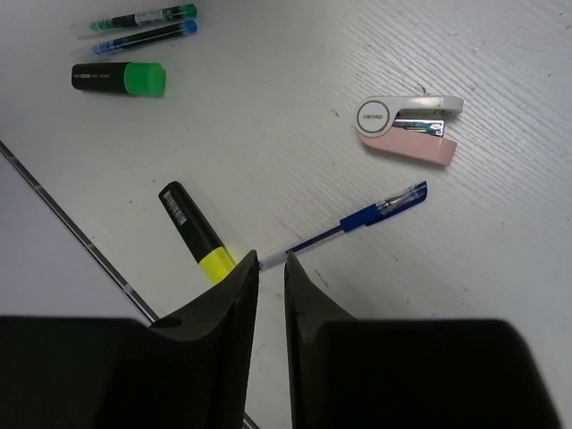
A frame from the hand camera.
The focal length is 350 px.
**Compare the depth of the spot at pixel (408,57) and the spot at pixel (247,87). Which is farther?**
the spot at pixel (247,87)

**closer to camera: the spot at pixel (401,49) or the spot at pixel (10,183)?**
the spot at pixel (401,49)

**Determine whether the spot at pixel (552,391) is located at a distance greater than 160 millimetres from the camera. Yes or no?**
yes

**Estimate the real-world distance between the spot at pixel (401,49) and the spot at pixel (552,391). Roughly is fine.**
246 millimetres

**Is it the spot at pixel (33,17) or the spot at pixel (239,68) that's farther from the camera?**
the spot at pixel (33,17)

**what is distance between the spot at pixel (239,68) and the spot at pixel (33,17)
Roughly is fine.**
255 millimetres

